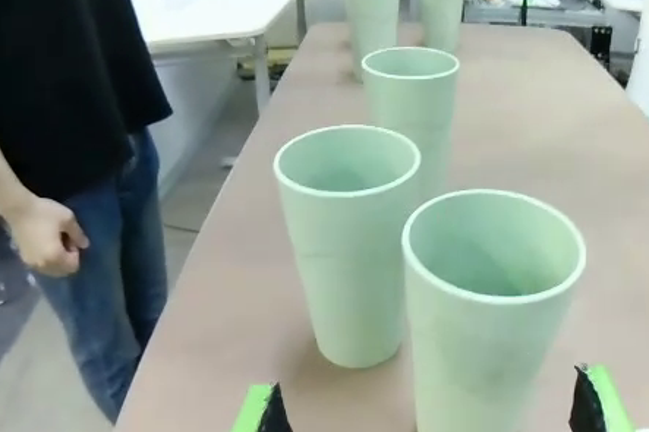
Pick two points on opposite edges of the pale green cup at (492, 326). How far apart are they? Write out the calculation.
Real size ≈ 7.4 cm
Edges: (411, 331), (560, 322)
Apparent size = √((560 − 411)² + (331 − 322)²) = 149 px
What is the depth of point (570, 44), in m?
1.080
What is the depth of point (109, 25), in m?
0.638
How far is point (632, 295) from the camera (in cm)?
44.7
